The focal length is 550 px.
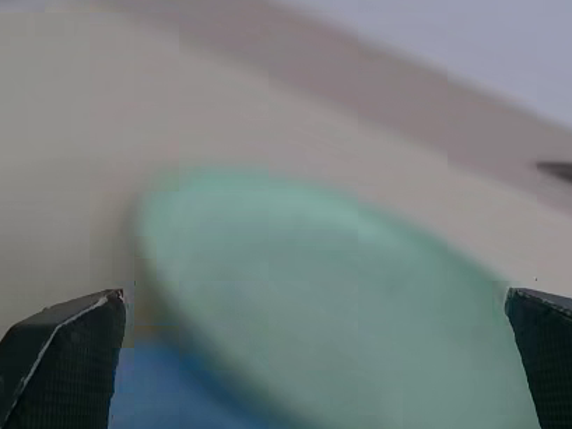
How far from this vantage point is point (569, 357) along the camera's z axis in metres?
0.081

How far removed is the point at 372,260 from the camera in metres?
0.282

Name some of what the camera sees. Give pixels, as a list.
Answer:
- green plate (339, 327)

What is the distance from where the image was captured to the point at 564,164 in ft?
1.705

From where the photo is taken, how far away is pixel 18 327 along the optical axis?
7.4 centimetres

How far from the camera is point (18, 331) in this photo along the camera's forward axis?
73 millimetres

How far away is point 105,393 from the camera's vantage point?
87 mm

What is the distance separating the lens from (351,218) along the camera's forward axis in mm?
298

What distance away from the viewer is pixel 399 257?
29.1 cm
